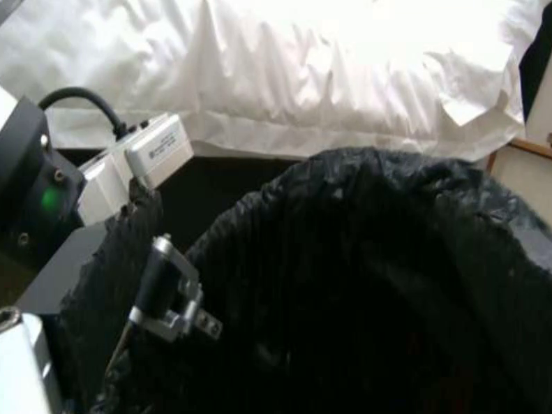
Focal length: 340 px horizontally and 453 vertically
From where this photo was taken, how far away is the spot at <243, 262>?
~26.3cm
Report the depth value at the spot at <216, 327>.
~26.7cm
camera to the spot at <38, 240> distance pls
~17.3cm
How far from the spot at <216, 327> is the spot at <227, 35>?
~34.4cm
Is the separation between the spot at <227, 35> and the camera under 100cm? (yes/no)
Yes
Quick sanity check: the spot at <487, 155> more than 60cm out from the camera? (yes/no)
Yes
